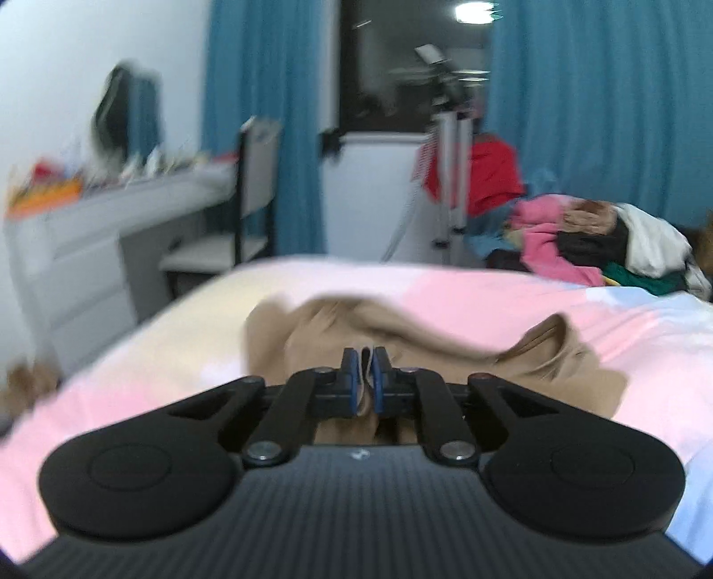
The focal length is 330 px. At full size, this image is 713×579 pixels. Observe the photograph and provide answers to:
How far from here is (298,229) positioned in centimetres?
160.1

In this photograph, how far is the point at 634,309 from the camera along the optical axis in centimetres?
34.6

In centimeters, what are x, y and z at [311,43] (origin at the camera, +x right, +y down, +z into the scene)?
(-23.9, -109.3, 125.3)

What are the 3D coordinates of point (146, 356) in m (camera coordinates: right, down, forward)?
(-0.234, 0.085, 0.297)

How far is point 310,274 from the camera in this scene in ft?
1.48

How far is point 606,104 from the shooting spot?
100.5 centimetres

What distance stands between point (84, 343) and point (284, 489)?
1132 millimetres

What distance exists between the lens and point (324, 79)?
4.737 ft

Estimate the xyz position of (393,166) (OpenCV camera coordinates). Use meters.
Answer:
(0.141, -0.517, 1.468)

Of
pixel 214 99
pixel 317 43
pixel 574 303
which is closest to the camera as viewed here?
pixel 574 303

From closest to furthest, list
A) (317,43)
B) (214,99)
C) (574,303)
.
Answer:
(574,303), (317,43), (214,99)

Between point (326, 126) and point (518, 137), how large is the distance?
908 millimetres

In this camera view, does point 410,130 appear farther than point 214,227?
No

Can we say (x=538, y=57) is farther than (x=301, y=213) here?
No

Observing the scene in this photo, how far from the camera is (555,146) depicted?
1.15 m

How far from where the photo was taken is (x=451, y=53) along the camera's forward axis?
4.298 feet

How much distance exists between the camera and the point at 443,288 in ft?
1.33

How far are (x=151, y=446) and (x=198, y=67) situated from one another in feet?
6.64

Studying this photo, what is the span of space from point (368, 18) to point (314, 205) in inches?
42.35

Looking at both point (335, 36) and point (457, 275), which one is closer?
point (457, 275)

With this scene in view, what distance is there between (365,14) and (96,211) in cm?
156.4

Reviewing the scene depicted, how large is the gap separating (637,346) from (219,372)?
453mm

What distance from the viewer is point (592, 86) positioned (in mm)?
990
